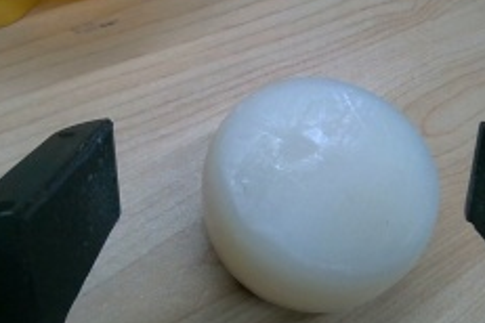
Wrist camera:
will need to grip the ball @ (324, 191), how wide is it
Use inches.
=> Best guess: 2.5 inches.
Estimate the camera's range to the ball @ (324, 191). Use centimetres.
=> 11.4 centimetres, roughly.
